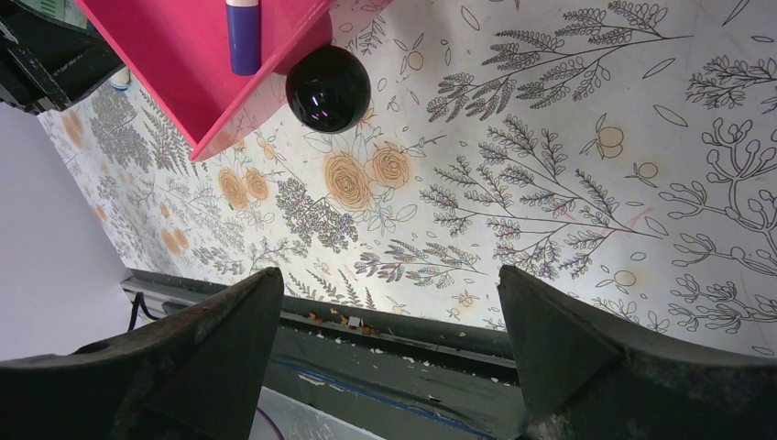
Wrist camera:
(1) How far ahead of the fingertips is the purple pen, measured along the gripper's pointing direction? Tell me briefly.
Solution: Looking down the gripper's axis, the fingertips are behind the purple pen by 8.3 cm.
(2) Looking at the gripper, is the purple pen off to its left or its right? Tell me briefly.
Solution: Horizontally, the purple pen is offset from the gripper to the left.
